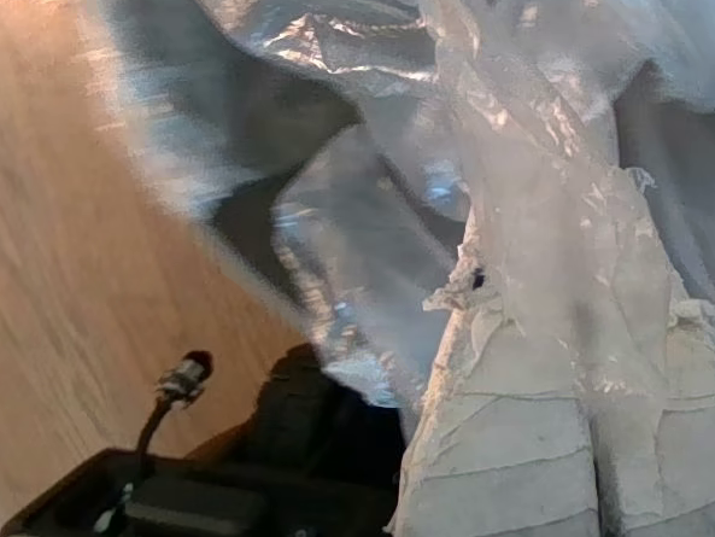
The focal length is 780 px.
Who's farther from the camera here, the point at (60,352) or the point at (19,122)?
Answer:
That would be the point at (60,352).
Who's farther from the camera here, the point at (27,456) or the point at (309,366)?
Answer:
That would be the point at (27,456).
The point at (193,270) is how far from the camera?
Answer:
Close to 73.2 cm.
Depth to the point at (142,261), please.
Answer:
75.8 cm or so.
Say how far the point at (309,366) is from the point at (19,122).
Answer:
About 35.0 cm apart.
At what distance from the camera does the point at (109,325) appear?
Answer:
Around 83.5 cm.
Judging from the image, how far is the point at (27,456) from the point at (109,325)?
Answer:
My estimate is 31.8 cm.
